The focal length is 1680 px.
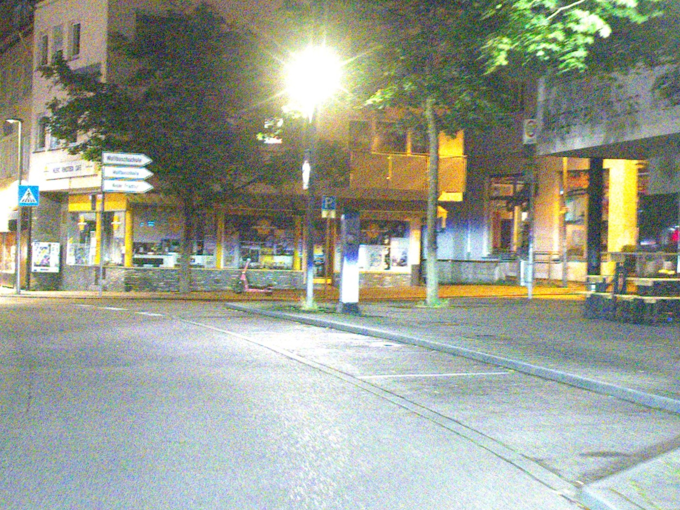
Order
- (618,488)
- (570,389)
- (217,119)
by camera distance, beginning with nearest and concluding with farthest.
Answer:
(618,488) → (570,389) → (217,119)

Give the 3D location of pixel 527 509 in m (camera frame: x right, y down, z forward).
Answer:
(1.05, 1.42, 9.40)

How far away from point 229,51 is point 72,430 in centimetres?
3752

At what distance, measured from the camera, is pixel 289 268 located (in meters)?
55.0

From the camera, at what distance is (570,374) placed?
17.1 metres

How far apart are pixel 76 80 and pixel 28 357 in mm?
27520

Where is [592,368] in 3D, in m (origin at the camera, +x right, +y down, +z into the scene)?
(2.68, 1.20, 17.77)

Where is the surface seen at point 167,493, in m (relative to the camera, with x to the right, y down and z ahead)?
(-1.03, 1.41, 10.02)

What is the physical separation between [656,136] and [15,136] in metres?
41.2

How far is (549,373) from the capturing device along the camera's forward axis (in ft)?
57.2

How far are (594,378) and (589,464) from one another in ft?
17.4

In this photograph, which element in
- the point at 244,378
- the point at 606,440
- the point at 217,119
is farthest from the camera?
the point at 217,119

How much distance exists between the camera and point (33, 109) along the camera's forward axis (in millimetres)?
62185

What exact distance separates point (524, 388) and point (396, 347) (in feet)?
22.0

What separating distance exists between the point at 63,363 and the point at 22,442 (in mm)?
7495

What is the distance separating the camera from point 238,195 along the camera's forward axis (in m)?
49.4

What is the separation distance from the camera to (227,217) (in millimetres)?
53882

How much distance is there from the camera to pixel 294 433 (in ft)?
42.8

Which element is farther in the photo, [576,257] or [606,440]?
[576,257]

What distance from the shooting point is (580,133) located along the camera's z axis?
3357 cm

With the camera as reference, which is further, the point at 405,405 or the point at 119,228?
the point at 119,228

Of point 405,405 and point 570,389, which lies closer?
point 405,405

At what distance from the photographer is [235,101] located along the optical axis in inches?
1832
